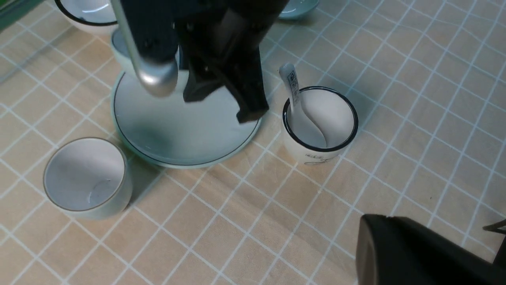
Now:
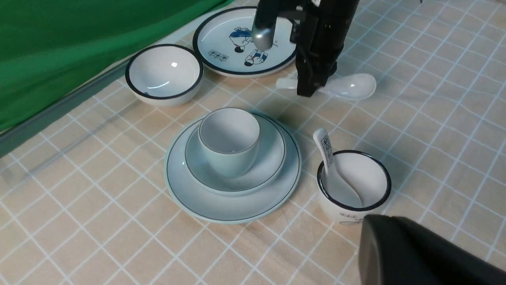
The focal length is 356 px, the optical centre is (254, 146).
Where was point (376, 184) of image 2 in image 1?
[343, 122]
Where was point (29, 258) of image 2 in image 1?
out of view
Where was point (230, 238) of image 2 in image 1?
[191, 183]
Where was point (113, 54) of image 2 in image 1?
out of view
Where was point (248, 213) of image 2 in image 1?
[209, 156]
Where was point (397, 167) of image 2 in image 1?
[360, 102]
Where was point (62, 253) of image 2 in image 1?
[1, 207]
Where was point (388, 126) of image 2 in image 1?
[353, 58]
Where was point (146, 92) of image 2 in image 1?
[82, 17]
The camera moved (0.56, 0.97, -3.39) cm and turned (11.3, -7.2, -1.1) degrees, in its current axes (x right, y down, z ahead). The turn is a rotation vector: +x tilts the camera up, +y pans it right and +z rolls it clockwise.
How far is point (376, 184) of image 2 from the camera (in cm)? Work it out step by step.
Match in image 1: (343, 122)
Lens distortion: small
Without the rotation = (343, 122) rotated by (-11.3, 7.2, 1.1) degrees = (393, 195)
Parallax in x = 393 - 376 = 17 px
Pixels from centre = 393 - 254 = 139 px
Depth = (focal length * move right - pixels from centre * move ahead) / parallax = (356 * 0.56 - 139 * (-3.39)) / 17 = (199.36 - (-471.21)) / 17 = 670.57 / 17 = 39.4 cm
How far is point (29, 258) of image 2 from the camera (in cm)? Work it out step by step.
Match in image 1: out of view, so can't triangulate
Estimated depth ~ 42.0 cm
